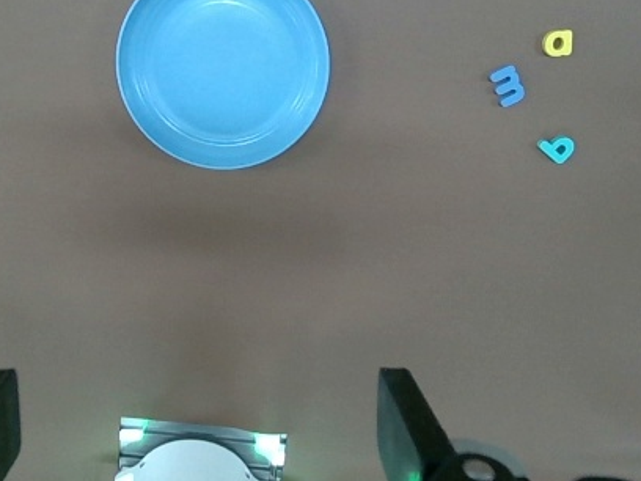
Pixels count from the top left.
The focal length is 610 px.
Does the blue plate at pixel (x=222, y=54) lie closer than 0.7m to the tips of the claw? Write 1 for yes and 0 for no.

1

